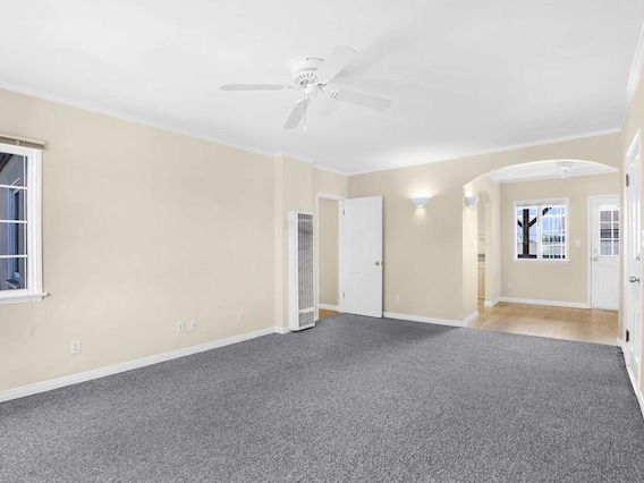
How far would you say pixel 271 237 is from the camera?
5.36 m

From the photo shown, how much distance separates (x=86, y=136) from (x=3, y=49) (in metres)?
1.03

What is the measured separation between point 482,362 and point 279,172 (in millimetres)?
3536

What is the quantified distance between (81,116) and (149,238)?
4.29 feet

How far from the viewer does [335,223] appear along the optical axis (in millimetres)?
7144

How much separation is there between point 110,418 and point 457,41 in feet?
11.7

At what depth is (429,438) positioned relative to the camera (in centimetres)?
242

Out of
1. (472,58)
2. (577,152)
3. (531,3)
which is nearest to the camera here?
(531,3)

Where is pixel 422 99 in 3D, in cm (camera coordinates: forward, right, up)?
(338, 91, 130)

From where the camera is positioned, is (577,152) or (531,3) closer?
(531,3)

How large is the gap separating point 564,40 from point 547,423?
2593 millimetres

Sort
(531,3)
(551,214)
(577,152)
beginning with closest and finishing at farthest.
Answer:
(531,3)
(577,152)
(551,214)

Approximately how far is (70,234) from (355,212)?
14.4 ft

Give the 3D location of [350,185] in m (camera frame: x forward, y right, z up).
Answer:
(6.87, 0.53, 1.04)

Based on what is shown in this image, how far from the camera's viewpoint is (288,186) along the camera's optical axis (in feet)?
17.7

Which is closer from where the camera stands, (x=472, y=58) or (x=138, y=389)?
(x=472, y=58)

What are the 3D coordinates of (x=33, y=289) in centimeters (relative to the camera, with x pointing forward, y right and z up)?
(315, -248, -41)

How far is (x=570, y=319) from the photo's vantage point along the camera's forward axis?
608cm

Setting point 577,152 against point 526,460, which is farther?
point 577,152

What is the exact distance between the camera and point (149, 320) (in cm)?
391

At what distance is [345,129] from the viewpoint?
4.29 m

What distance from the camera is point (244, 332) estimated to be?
4917 mm

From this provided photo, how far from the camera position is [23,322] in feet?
10.1
